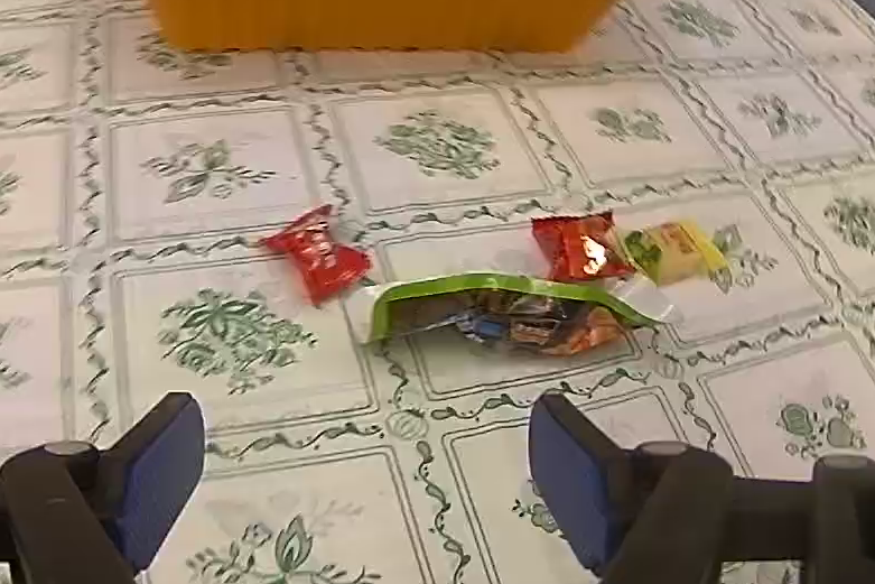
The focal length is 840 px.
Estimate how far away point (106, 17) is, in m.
0.411
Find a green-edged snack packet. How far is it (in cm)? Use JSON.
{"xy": [506, 309], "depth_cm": 27.3}
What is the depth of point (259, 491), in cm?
24.3
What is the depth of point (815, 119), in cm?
41.0
